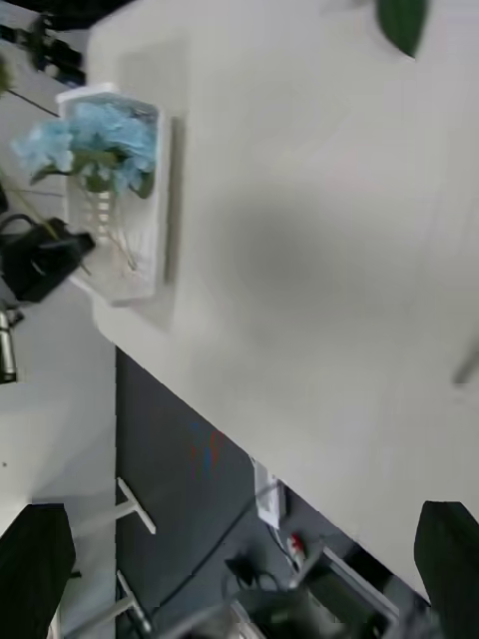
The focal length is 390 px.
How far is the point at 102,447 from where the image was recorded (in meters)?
3.046

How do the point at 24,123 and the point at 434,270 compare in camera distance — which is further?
the point at 24,123

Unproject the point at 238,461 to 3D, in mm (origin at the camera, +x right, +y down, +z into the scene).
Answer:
(17, 689, 1915)

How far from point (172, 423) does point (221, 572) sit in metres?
0.866

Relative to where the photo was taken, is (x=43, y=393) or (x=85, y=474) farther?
(x=85, y=474)

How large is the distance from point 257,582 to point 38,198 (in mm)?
2287

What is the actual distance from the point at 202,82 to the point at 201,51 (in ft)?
0.144

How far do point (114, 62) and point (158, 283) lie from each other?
491mm

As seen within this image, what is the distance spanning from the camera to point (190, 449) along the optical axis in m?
2.256

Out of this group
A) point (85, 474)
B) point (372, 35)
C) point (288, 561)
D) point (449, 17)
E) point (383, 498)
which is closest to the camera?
point (449, 17)

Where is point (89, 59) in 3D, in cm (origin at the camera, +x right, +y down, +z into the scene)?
(-33.7, -60.8, 90.1)

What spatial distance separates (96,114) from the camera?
634 mm

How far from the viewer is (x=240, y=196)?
0.575 meters

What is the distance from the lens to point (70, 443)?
111.79 inches

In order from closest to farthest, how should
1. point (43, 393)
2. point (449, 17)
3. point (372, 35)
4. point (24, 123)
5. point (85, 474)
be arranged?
point (449, 17) < point (372, 35) < point (24, 123) < point (43, 393) < point (85, 474)

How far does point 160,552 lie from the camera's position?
2.801 meters

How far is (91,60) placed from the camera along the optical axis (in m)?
0.897

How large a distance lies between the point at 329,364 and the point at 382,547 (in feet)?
0.753

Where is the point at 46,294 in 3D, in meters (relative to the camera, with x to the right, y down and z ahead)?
(-0.206, -0.029, 0.428)

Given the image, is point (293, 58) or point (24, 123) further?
point (24, 123)

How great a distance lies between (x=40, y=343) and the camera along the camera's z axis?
242.0 cm

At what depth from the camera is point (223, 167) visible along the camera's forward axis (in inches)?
23.42

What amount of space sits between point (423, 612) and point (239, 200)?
77.3cm
